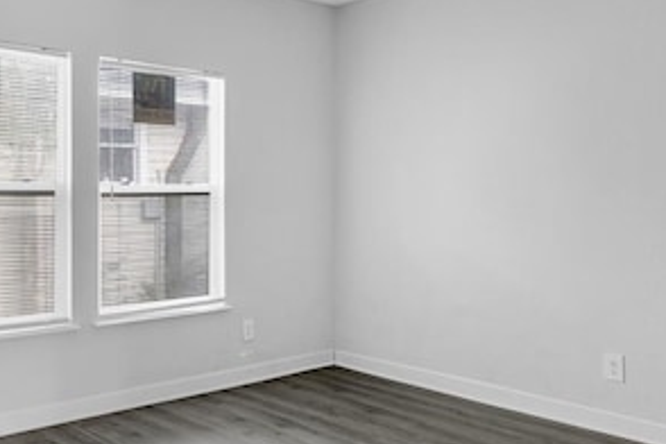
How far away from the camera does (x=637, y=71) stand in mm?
3699

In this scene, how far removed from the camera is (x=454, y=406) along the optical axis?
4208 millimetres

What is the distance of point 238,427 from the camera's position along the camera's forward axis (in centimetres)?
367

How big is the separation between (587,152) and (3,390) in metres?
3.34

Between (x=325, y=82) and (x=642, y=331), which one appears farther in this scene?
(x=325, y=82)

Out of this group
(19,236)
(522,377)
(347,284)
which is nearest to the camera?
(19,236)

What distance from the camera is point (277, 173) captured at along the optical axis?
479 centimetres

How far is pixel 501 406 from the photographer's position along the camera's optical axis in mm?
4217

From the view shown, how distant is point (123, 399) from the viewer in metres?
3.84

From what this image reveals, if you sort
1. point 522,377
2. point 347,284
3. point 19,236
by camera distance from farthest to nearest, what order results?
1. point 347,284
2. point 522,377
3. point 19,236

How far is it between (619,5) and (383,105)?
1599 mm

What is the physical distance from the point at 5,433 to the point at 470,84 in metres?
3.34

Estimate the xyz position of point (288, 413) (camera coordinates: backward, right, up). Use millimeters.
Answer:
(-3951, -273, -1107)

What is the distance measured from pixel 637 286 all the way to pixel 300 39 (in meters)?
2.70

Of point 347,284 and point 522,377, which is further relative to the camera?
point 347,284

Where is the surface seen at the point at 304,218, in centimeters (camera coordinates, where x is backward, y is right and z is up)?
(-498, -23, 2)

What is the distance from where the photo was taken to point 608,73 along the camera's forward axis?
381 centimetres

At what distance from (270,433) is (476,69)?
250cm

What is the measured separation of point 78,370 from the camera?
11.9 feet

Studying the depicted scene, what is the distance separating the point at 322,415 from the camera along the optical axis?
3.93m

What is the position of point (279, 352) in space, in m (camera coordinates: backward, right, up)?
(-4.81, -0.40, -0.92)

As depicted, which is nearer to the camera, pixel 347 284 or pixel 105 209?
pixel 105 209

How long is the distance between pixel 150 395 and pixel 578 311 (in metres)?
2.48
